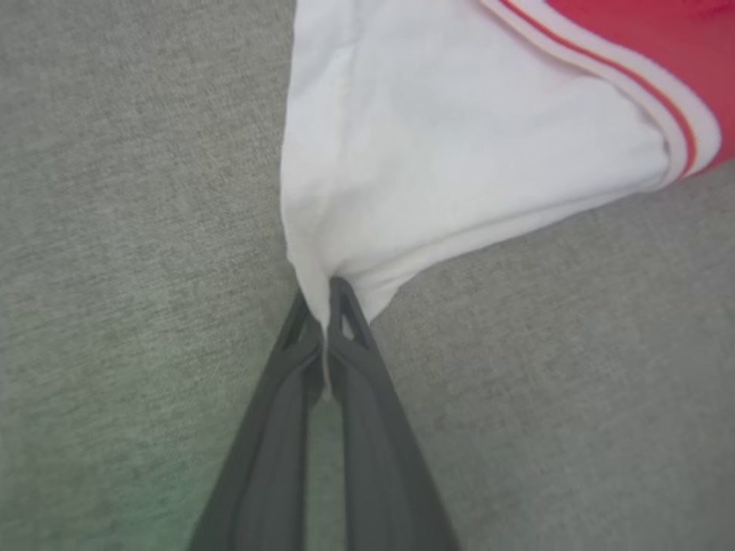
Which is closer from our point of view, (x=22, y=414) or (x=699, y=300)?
(x=22, y=414)

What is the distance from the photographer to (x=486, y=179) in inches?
4.18

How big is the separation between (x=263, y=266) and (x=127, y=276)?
0.036 m

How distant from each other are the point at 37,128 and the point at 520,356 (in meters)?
0.151

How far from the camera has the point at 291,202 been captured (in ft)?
0.329

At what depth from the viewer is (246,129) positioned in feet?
0.340

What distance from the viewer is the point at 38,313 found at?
8.9 cm

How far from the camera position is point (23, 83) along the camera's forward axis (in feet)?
0.323

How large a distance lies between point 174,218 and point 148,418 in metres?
0.052

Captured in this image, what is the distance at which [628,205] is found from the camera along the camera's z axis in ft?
0.381

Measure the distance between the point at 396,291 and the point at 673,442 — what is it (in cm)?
9.4

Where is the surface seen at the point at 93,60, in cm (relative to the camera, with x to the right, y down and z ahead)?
(-8.1, -6.4, 10.2)

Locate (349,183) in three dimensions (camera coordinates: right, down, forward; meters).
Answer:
(-0.005, -0.025, 0.100)

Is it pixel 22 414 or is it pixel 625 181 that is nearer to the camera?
pixel 22 414

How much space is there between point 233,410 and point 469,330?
0.066 m

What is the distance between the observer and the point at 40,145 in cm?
9.6

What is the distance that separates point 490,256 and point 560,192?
2.7 centimetres

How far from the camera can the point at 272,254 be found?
0.326 ft

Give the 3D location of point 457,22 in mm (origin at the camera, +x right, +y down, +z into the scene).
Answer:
(28, -79, 114)

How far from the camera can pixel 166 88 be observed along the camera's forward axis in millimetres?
103
